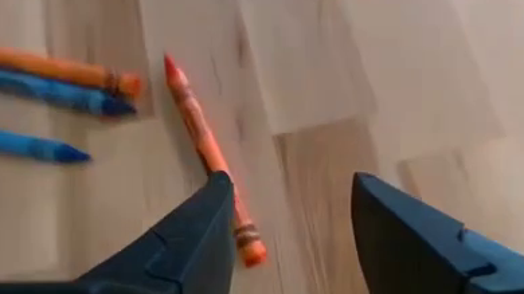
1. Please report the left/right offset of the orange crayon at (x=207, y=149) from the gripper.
0.030 metres left.
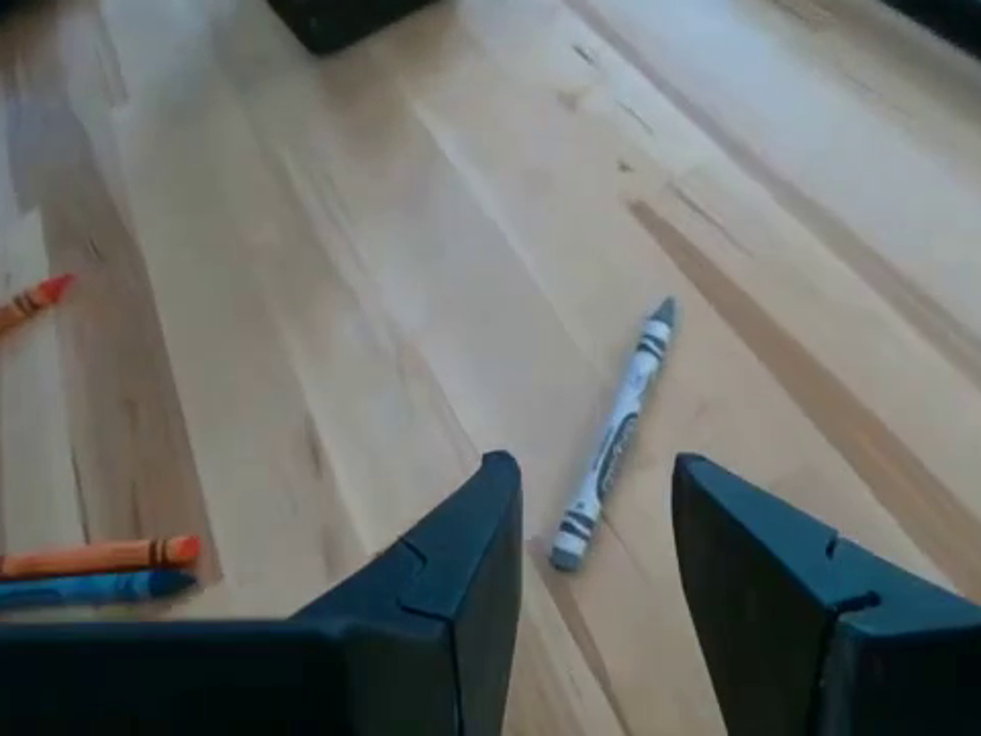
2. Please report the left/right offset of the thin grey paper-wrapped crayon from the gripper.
0.011 metres right.
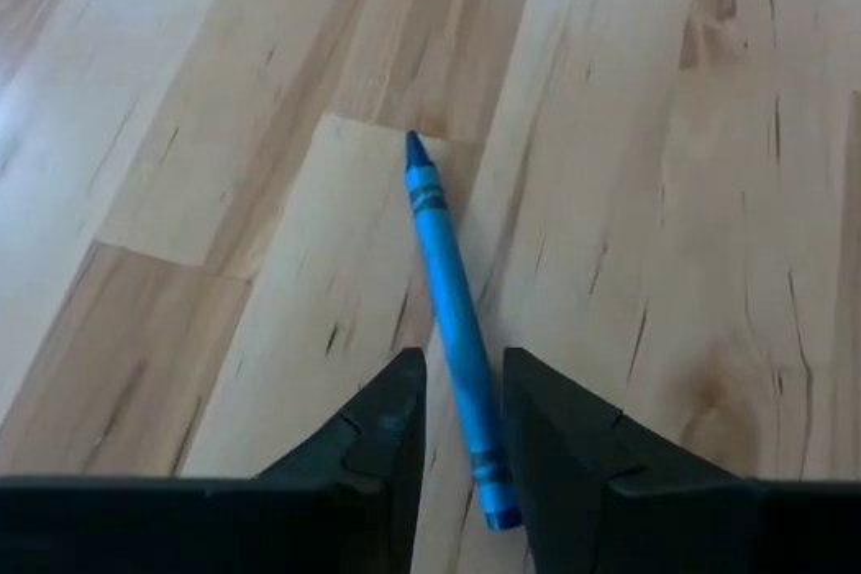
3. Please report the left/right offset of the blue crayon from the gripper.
0.004 metres left.
